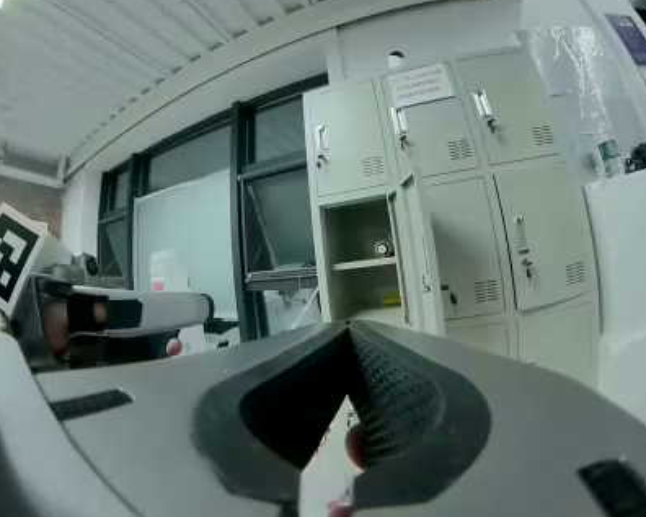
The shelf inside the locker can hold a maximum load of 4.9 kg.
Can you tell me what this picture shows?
A wrist or hand-held camera looks past a grey gripper towards pale metal lockers and dark-framed windows in a white-walled room.

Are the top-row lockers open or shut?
The top-row lockers are shut.

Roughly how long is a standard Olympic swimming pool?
An Olympic swimming pool is 50 metres long.

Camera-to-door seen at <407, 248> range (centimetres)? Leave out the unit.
67.2

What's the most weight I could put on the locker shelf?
4.9 kg

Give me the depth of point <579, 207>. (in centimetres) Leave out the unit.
50.6

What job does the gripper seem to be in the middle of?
It seems to be working near a set of metal lockers, perhaps to put something in or take something out.

